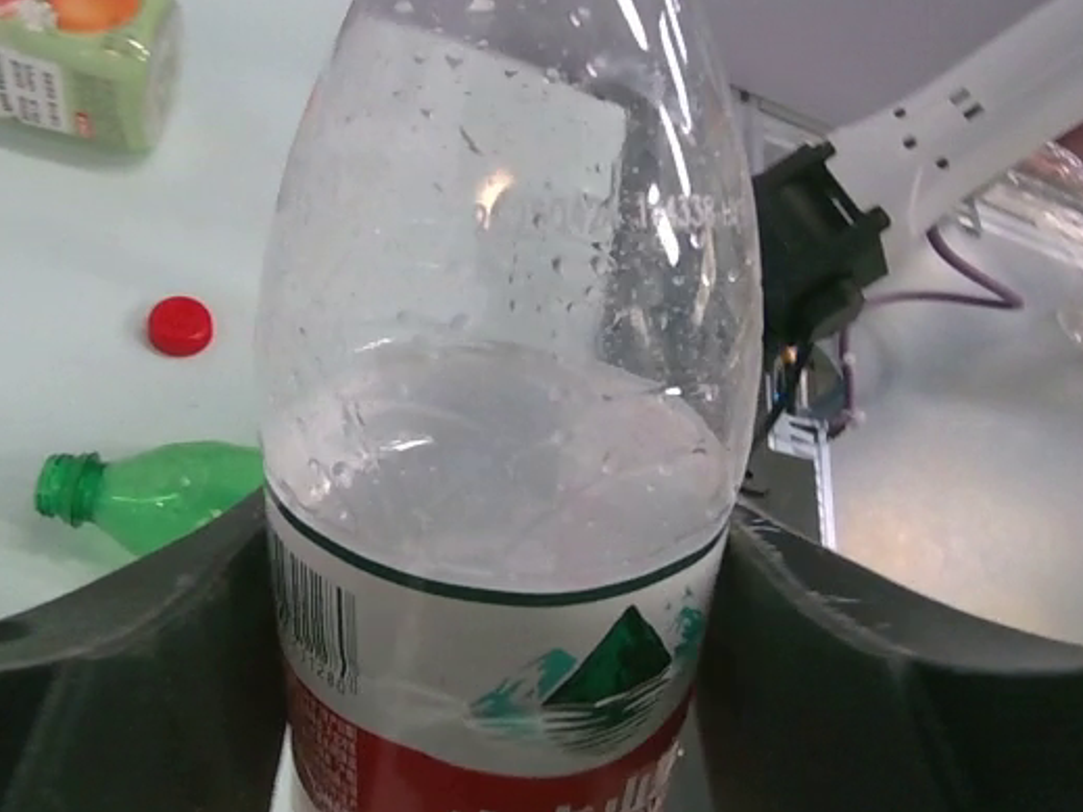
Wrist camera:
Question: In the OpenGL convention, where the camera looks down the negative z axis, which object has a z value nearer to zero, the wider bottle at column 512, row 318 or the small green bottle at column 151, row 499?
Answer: the wider bottle

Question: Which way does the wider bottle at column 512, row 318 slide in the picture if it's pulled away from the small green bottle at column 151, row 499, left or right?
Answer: right

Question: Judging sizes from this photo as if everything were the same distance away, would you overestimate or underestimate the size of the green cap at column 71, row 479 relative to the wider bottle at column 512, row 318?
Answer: underestimate

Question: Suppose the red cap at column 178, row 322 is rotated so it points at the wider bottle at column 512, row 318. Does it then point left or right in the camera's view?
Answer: right

